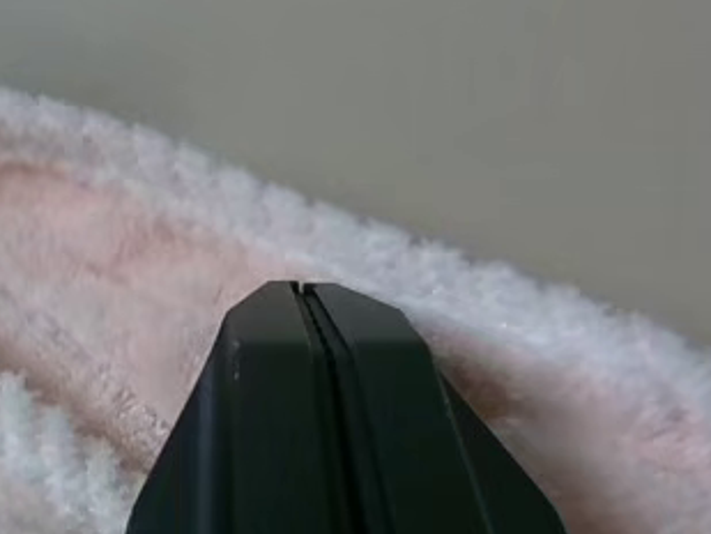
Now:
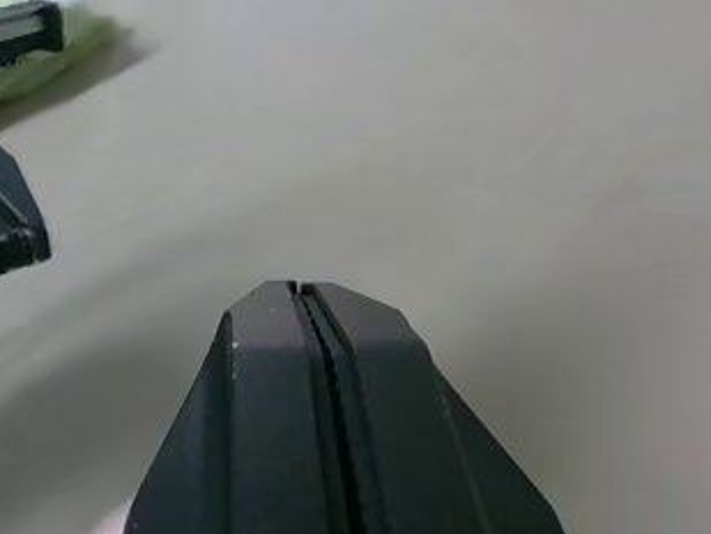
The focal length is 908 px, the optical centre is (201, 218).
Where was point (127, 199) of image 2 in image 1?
out of view
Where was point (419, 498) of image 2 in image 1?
on the gripper
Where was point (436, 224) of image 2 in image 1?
out of view
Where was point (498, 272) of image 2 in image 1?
out of view
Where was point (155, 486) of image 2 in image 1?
on the gripper
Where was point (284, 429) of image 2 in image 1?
on the gripper
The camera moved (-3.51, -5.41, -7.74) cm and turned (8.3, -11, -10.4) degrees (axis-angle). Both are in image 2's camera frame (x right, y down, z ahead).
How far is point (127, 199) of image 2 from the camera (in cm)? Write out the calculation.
In image 1: out of view, so can't triangulate
Depth by eye ≈ 39.1 cm
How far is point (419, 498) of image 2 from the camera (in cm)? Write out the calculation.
In image 1: it moves with the camera, so can't triangulate
Depth by eye ≈ 6.3 cm
